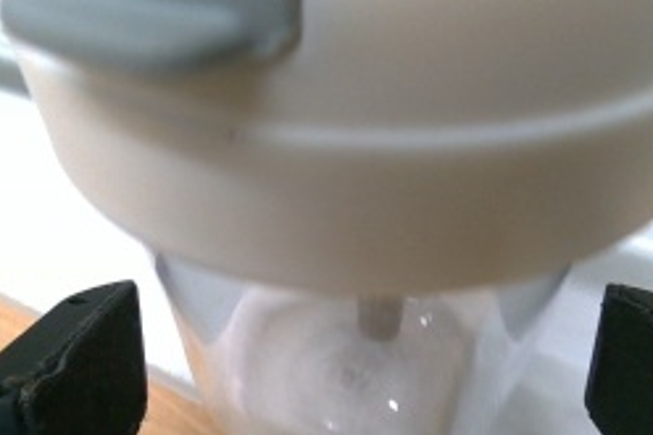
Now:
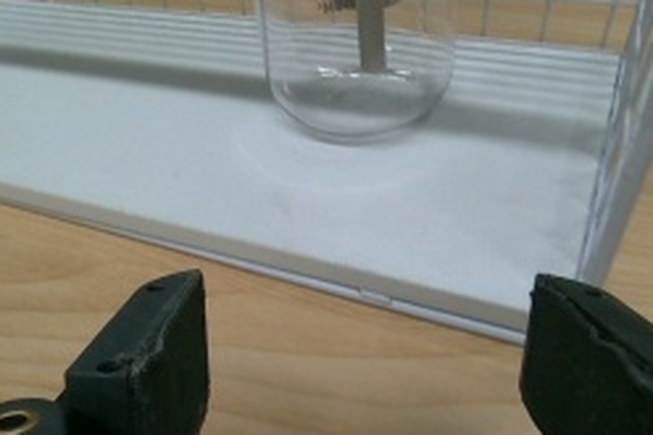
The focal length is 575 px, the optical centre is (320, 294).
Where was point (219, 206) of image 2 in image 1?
[271, 368]
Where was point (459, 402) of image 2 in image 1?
out of view
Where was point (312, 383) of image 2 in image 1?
out of view
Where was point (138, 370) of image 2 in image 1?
on the gripper
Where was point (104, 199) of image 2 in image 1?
hidden
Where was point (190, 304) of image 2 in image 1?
on the gripper
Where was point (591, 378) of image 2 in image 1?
on the gripper
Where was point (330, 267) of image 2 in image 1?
out of view
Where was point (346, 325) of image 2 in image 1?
out of view
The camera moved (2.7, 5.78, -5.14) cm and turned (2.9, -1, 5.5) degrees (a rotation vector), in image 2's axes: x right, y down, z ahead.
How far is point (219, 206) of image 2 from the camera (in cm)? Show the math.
Same point in image 1: (271, 368)
Lens distortion: small
Without the rotation = (271, 368) rotated by (-2.9, 1, -5.5) degrees = (289, 402)
Shift in y = 402 - 206 = 196 px
Pixels from centre = 402 - 294 = 108 px
Depth = (focal length * move down - pixels from centre * move ahead) / shift = (575 * 5.78 - 108 * (-5.14)) / 196 = (3323.5 - (-555.12)) / 196 = 3878.62 / 196 = 19.8 cm
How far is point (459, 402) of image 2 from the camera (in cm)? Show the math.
Same point in image 1: out of view, so can't triangulate
Estimated depth ~ 15.9 cm
